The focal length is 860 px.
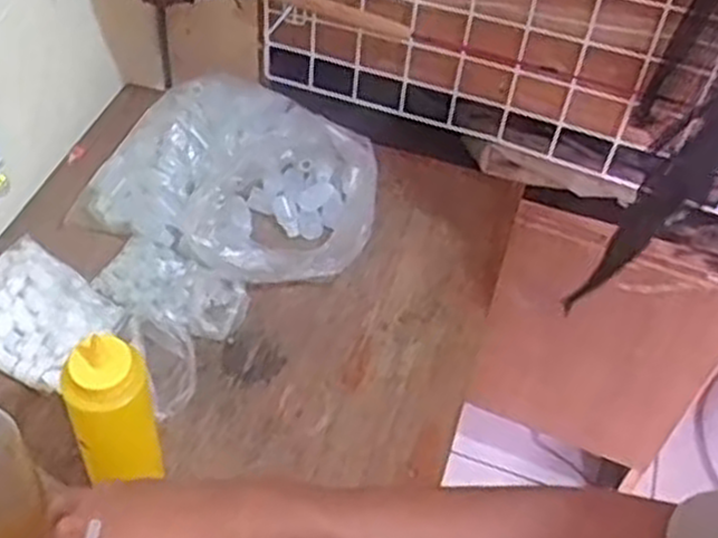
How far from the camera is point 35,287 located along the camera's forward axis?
30.54 inches

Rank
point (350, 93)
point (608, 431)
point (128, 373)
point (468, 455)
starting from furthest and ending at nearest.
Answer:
point (468, 455), point (608, 431), point (350, 93), point (128, 373)

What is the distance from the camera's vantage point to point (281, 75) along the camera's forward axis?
102.4cm

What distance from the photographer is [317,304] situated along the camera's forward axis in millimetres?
845

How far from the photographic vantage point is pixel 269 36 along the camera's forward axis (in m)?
0.987

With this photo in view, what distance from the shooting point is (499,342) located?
3.988 ft

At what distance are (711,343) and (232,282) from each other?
0.625 m

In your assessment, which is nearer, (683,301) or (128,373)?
(128,373)

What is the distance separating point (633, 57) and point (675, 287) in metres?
0.315

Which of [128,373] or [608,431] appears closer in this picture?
[128,373]

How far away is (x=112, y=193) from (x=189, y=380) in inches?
8.64

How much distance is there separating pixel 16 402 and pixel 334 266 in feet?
1.037

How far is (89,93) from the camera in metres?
0.944

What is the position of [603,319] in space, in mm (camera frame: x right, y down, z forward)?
(299, 60, 1138)

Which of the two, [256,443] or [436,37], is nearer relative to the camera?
[256,443]

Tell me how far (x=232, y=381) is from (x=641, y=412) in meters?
0.686

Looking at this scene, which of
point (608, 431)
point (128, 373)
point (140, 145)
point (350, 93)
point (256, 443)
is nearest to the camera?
point (128, 373)

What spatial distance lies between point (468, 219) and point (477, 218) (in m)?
0.010

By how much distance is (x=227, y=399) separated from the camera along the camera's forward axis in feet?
2.523

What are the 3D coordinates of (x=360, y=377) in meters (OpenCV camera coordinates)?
(-0.001, 0.097, 0.797)

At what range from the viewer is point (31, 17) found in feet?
2.591

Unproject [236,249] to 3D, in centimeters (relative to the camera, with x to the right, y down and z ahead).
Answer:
(-11.8, -1.9, 81.9)

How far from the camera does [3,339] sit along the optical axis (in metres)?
0.759
